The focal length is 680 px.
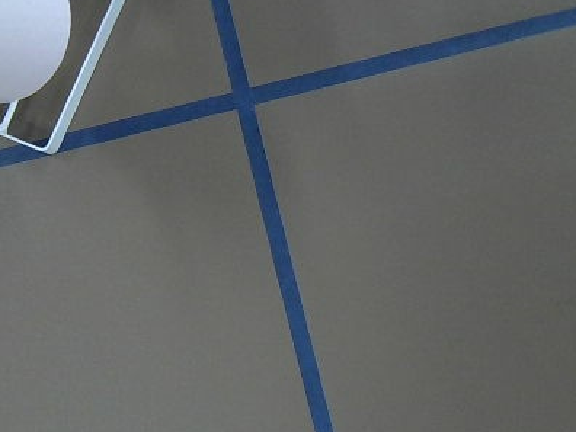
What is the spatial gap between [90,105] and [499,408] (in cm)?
28.6

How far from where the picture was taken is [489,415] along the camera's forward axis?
0.377 meters

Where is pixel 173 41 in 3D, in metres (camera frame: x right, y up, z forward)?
(-0.065, 0.099, 0.385)

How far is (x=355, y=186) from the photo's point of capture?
15.02 inches

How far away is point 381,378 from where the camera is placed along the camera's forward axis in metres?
0.378

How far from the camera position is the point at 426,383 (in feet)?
1.238

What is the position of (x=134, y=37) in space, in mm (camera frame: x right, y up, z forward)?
(-87, 101, 386)

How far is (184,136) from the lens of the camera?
1.259ft

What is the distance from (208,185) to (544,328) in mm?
204

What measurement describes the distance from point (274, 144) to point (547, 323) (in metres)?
0.183

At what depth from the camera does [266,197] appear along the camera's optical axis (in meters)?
0.382

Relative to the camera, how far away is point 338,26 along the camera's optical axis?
0.385m

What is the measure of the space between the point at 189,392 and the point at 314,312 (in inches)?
3.30

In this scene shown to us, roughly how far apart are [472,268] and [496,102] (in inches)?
3.70

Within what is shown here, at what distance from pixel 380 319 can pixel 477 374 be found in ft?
0.204

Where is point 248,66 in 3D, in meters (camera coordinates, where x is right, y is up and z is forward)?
(-0.023, 0.085, 0.385)

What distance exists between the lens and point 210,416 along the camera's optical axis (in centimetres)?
37.8

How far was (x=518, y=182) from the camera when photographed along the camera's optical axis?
1.249ft
